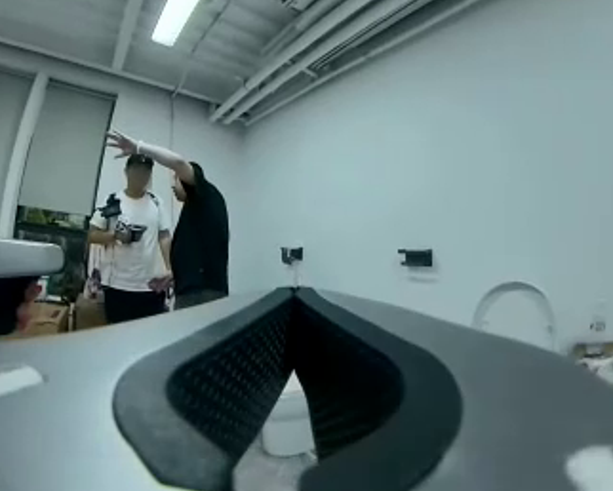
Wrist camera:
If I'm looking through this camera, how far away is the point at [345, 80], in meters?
1.94 metres.
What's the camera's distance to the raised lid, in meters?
1.02 metres, roughly.
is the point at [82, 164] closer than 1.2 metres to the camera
No
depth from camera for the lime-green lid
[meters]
I don't see the lime-green lid anywhere in the frame.
